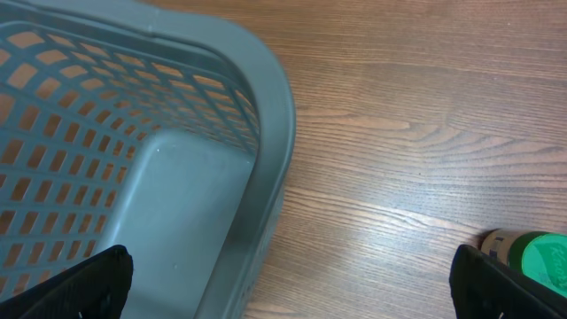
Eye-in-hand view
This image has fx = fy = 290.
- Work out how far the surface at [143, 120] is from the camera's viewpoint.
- Roughly 16.1 in.
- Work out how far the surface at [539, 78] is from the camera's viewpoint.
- Roughly 15.3 in.
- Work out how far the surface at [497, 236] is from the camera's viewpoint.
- Roughly 13.2 in.
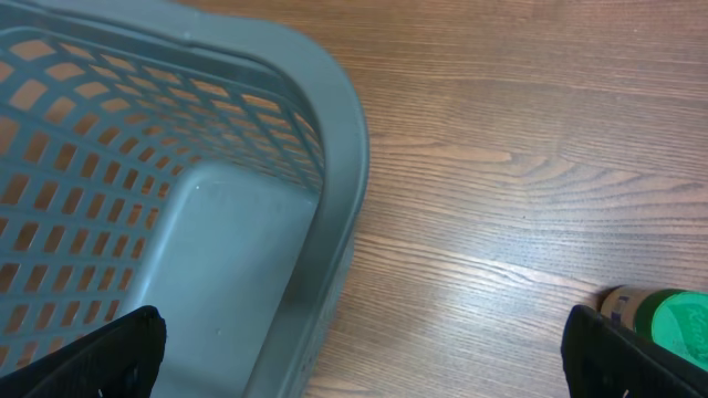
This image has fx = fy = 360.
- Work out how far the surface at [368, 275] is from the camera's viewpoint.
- Roughly 16.1 in.
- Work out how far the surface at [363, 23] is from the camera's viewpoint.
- Roughly 18.6 in.
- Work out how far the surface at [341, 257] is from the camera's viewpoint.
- Roughly 5.4 in.
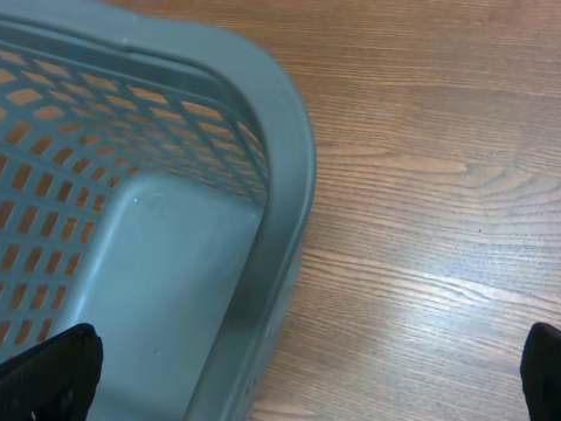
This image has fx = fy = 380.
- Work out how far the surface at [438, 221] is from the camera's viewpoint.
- Roughly 15.4 in.
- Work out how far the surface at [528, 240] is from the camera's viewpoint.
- Roughly 14.4 in.
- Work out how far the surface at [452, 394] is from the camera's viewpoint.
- Roughly 14.0 in.
